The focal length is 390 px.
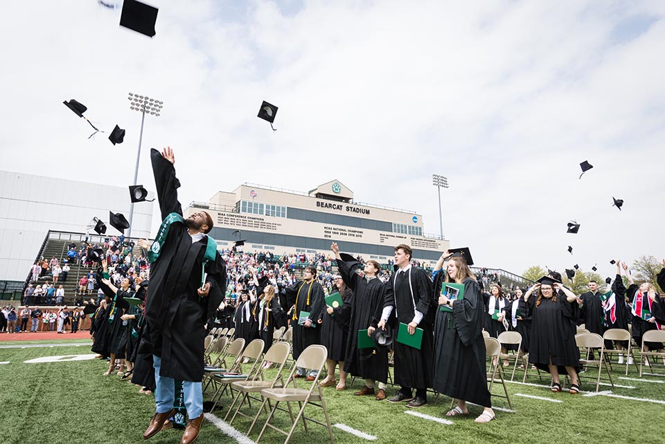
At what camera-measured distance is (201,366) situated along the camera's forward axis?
11.4ft

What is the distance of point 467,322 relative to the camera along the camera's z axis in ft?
14.3

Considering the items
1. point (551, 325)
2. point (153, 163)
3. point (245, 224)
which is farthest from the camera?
point (245, 224)

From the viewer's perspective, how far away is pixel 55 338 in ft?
51.2

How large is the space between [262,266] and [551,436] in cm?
2451

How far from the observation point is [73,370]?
7.62 metres

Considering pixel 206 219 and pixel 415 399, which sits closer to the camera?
pixel 206 219

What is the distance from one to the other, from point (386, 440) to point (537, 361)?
145 inches

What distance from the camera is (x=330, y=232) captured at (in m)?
41.8

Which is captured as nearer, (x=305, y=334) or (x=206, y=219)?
(x=206, y=219)

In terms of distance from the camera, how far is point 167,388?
12.1ft

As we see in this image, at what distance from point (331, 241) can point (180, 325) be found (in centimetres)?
3740

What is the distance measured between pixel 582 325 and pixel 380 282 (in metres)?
9.61

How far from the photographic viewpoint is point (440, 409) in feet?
15.6

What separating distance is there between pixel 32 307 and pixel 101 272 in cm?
1709

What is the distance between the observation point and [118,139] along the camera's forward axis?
30.5 feet

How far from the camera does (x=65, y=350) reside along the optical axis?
11219 mm

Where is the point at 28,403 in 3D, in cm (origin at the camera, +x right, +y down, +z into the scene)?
(-383, 228, 488)

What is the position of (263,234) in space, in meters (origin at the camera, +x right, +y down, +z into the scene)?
(-6.63, 1.17, 37.28)

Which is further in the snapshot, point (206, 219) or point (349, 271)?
point (349, 271)

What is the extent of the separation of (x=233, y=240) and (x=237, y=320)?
2393cm

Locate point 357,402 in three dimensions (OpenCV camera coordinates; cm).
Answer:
(33, 237, 509)

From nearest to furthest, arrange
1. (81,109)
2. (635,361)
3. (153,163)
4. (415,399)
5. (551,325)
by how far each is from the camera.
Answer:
1. (153,163)
2. (415,399)
3. (551,325)
4. (81,109)
5. (635,361)
